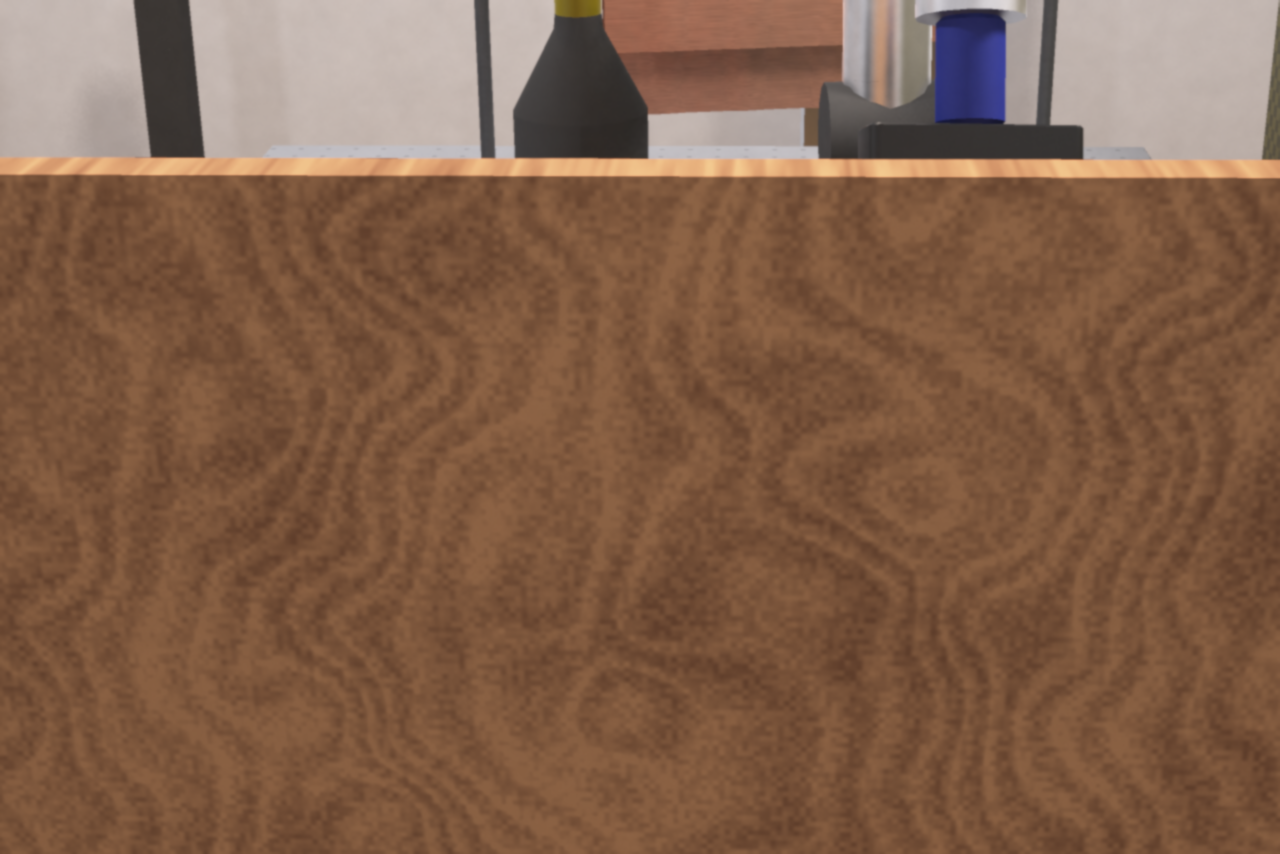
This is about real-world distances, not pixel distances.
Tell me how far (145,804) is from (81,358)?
6.57 inches

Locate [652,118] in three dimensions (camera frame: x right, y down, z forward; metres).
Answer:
(0.027, -0.667, 4.330)

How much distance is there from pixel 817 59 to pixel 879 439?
1167 millimetres

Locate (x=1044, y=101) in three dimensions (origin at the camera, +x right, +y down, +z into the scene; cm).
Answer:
(35.7, -28.7, 176.9)

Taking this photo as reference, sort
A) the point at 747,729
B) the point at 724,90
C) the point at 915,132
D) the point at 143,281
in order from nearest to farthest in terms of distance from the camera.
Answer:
1. the point at 143,281
2. the point at 747,729
3. the point at 915,132
4. the point at 724,90

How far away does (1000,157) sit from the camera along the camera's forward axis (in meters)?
1.136

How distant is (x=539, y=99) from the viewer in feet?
4.180

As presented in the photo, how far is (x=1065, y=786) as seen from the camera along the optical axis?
0.676 m

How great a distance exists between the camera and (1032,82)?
4350mm

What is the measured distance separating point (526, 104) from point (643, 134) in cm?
7.8

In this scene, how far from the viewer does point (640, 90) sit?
1744 mm

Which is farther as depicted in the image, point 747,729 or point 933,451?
point 747,729

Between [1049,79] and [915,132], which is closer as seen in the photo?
[915,132]

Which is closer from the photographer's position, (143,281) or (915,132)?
(143,281)

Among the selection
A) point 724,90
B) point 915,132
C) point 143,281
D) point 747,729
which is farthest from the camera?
point 724,90

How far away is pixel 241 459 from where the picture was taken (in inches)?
25.50

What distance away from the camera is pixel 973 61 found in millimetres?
1133

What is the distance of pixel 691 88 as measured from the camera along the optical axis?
1.749 meters

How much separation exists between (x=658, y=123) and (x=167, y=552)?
12.281 ft

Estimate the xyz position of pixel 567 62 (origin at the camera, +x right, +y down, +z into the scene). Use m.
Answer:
(-0.046, -0.231, 1.268)

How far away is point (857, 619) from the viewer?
25.85 inches

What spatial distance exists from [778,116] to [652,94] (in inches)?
104.06

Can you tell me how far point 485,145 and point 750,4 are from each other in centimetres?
25.7
